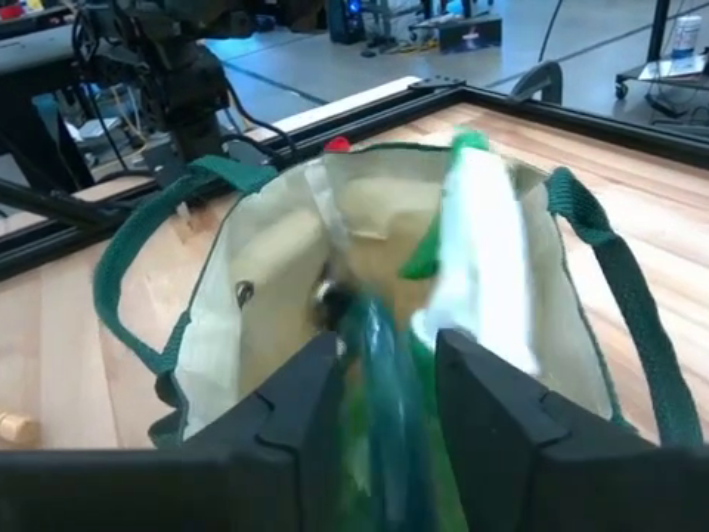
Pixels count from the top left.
(1) Gripper-to-green handle strap located at (572,201) alignment offset, please. [centimeters] Leave out the unit. Use signs: + is right and up.
Solution: (+7.0, +1.9)
(2) Gripper-to-bag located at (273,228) alignment offset, please. [centimeters] Leave out the unit. Use signs: + is right and up.
Solution: (-3.4, +1.1)
(3) Gripper-to-tool handle alignment offset, please. [centimeters] Leave out the unit. Count right and up as positive.
Solution: (-21.7, -14.2)
(4) Compute the depth of the green handle strap located at (572,201) in camera coordinates. [centimeters] Leave out the unit.
Solution: 16.7
(5) By how much should the gripper move forward to bring its tips level with the tool handle (centimeters)? Leave out the unit.
Solution: 14.6
